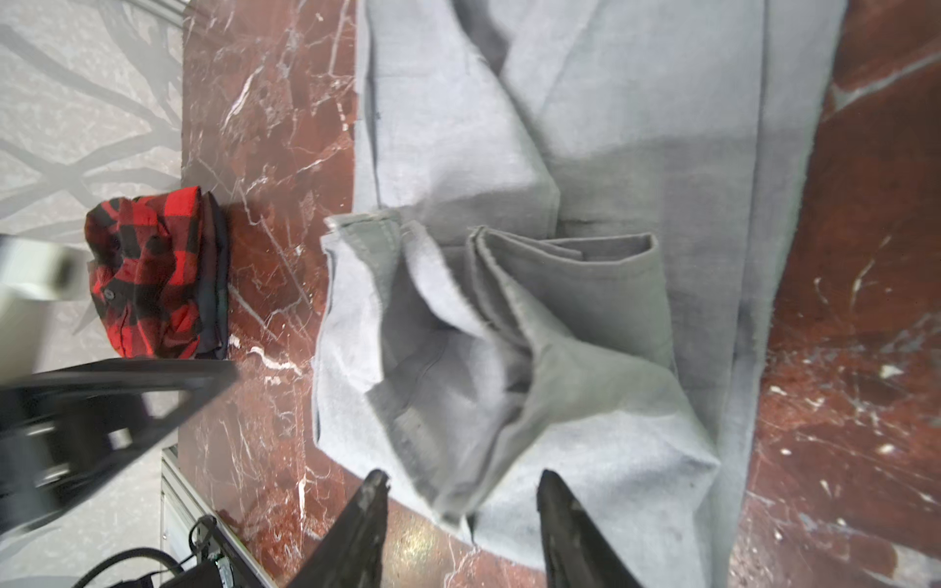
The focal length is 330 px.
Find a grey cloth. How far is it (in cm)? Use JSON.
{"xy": [524, 213], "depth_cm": 15.7}
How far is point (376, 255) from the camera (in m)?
0.143
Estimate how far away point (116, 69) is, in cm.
53.0
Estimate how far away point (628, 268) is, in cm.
11.6
